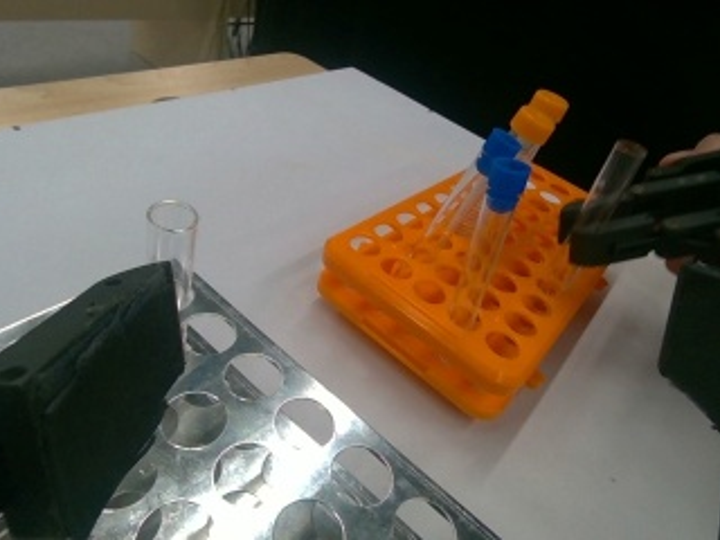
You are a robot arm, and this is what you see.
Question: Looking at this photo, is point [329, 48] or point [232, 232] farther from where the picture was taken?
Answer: point [329, 48]

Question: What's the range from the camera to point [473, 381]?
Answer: 229 millimetres

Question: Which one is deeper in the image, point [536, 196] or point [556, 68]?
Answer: point [556, 68]

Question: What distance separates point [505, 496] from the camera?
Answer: 230 millimetres

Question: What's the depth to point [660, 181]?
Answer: 271 millimetres

